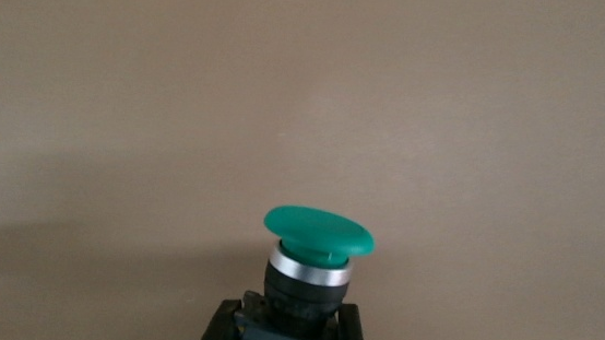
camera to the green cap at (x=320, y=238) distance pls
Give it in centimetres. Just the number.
14.1
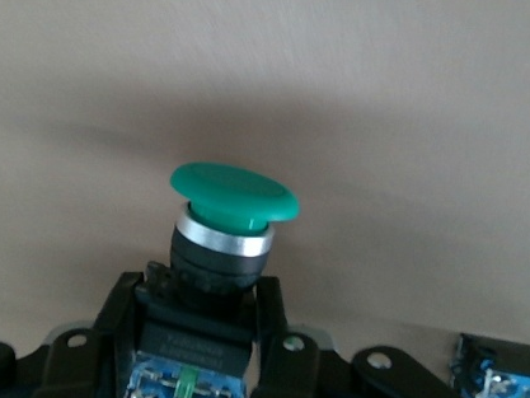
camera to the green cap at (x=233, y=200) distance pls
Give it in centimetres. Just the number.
14.0
